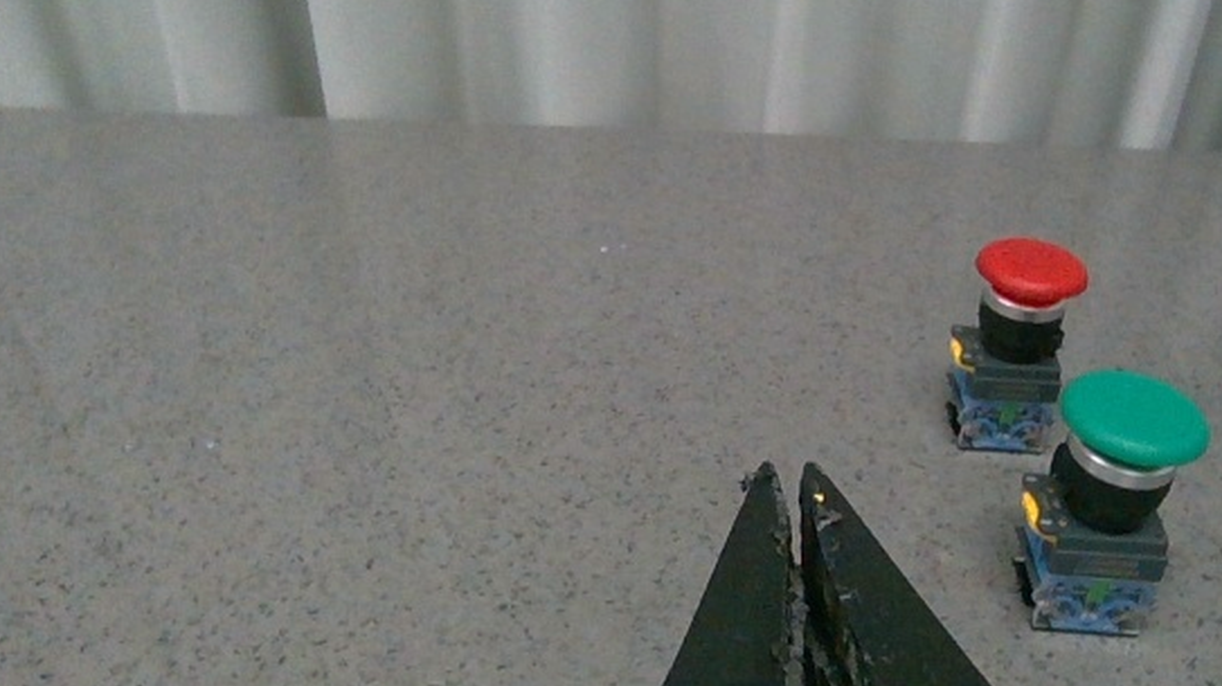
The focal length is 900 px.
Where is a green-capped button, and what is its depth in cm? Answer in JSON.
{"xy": [1128, 417], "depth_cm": 24.2}
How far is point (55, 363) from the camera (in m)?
0.384
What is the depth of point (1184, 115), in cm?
66.3
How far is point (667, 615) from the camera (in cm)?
27.4
